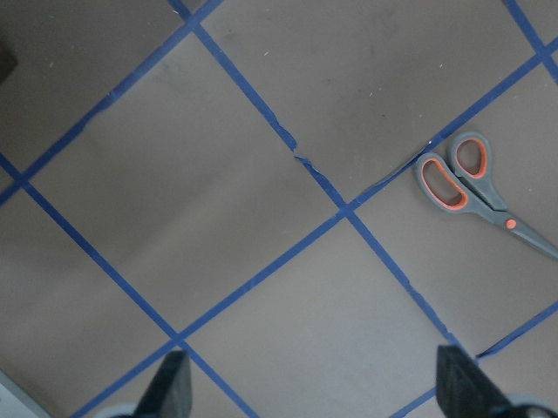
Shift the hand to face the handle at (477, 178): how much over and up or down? 18.4 cm right / 6.3 cm up
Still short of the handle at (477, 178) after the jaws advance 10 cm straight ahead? yep
